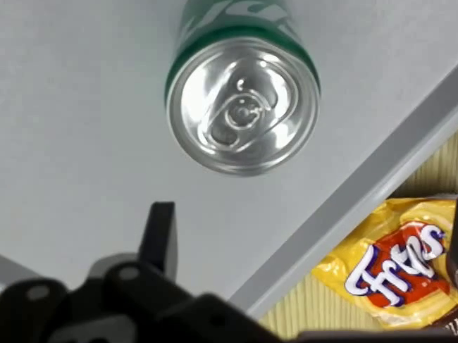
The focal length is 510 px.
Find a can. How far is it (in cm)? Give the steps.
Location: (243, 82)
Opposite edges: (175, 59), (319, 92)
Size in pixels = sqrt((319 - 175)**2 + (92 - 59)**2) = 148 px
Real size ~ 5.1 cm
Distance from the camera = focal length * real size / size in pixels = 510 * 5.1 / 148 = 17.6 cm
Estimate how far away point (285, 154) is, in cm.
18.8
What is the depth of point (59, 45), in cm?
27.5
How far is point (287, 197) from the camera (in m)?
0.323
